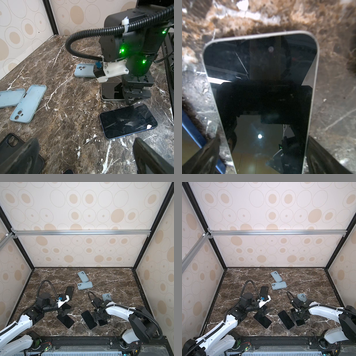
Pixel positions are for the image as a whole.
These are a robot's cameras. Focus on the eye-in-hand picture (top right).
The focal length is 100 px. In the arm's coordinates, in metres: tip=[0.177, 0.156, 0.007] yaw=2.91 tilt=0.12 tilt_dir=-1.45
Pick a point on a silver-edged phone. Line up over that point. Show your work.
Silver-edged phone: pixel (258, 78)
Spot straight below the gripper: (261, 141)
Gap right in the image ≈ -0.002 m
Gap up in the image ≈ 0.060 m
Image right, in the arm's axes = (cos(yaw), sin(yaw)) = (cos(2.91), sin(2.91)) = (-0.973, 0.230)
Image up, in the arm's axes = (-sin(yaw), cos(yaw)) = (-0.230, -0.973)
Move = gap right × image right + gap up × image up = -0.002 × (-0.973, 0.230) + 0.060 × (-0.230, -0.973) = (-0.012, -0.059) m
Goal = tip + move = (0.177, 0.156) + (-0.012, -0.059) = (0.165, 0.097) m
Length of the move = √((-0.012)² + (-0.059)²) = 0.060 m
Lined up already (within 0.02 m)? 0.060 ≥ 0.02, so no
